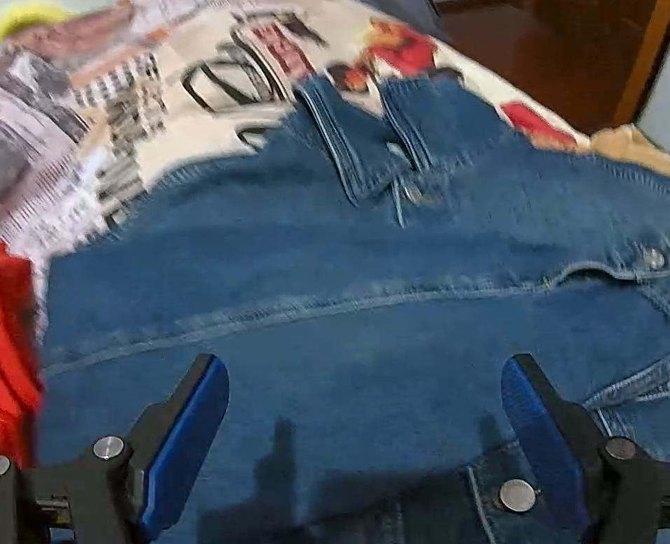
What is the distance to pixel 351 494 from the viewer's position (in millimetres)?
167

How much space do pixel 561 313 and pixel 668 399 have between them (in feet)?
0.27

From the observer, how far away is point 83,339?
226 mm

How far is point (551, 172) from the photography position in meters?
0.29

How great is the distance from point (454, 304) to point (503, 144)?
0.15 meters

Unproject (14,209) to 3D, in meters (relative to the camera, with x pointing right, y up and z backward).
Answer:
(-0.356, 0.063, -0.373)

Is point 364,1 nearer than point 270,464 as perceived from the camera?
No

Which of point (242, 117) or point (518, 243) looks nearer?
point (518, 243)

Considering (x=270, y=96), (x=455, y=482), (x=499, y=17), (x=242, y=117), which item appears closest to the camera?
(x=455, y=482)

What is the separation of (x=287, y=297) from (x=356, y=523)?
11.9 cm

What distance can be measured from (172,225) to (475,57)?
1.51m

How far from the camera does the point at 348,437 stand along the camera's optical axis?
0.17m

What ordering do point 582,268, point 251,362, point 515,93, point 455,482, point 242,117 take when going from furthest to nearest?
point 515,93 > point 242,117 > point 582,268 > point 251,362 > point 455,482

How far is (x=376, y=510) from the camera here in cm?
16.5

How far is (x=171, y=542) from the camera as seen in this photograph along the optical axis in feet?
0.52

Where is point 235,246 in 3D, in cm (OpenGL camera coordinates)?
(-6.1, 1.5, -25.8)

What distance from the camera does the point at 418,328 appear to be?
20.7 centimetres

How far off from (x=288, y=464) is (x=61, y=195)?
377 mm

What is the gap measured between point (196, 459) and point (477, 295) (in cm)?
17.4

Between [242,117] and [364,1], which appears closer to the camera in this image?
[242,117]

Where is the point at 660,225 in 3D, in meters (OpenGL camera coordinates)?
(0.245, 0.032, -0.255)

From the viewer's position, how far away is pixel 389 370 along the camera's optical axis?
0.19 meters

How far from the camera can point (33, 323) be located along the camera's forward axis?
0.954ft
